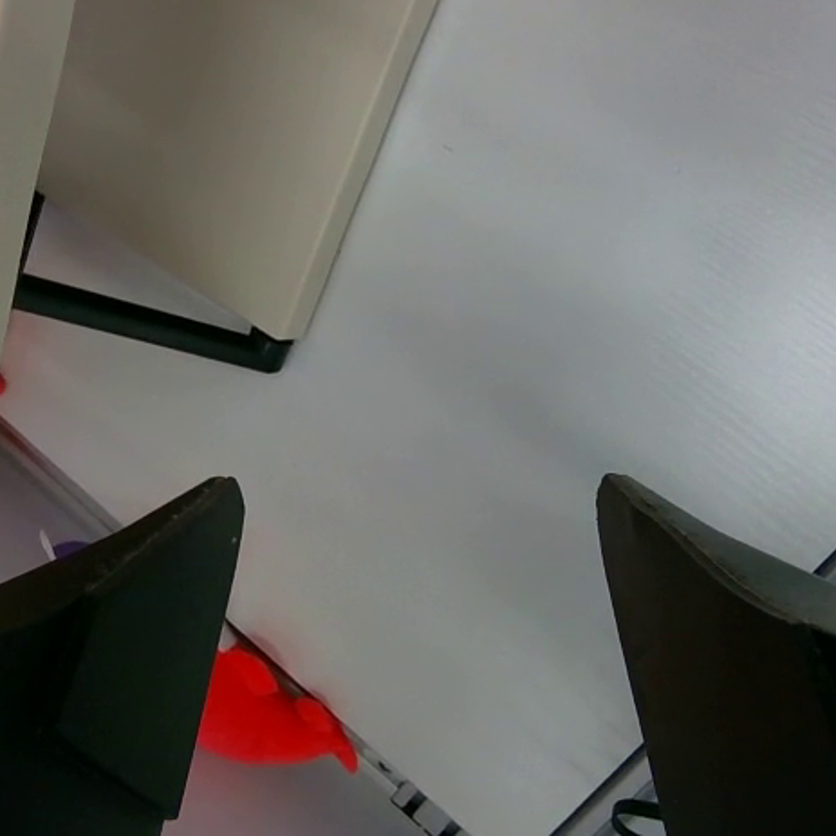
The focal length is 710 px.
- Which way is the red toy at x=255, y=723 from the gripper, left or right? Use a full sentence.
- From the hand's current position, the red toy at x=255, y=723 is to the left.
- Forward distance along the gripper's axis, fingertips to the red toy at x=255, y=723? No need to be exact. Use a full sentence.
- Along where the gripper points, the separation between its tips and the red toy at x=255, y=723 is 6 centimetres.
